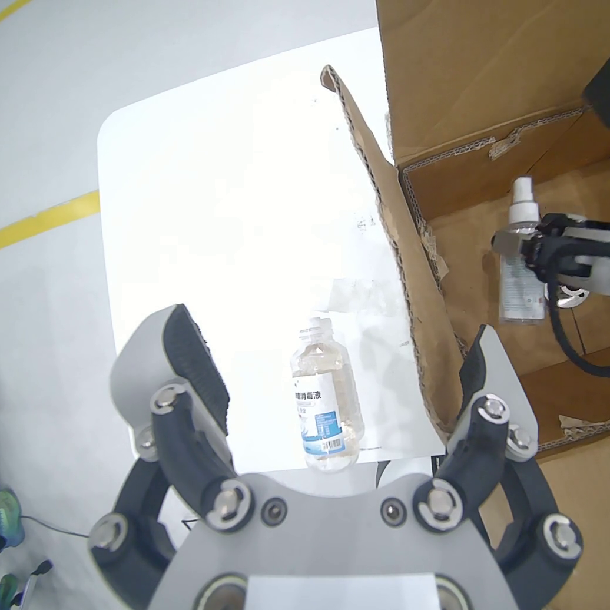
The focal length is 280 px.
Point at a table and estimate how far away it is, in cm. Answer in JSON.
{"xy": [208, 177], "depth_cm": 40.4}
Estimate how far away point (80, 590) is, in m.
1.102
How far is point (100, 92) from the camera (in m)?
1.131
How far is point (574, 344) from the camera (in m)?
0.335
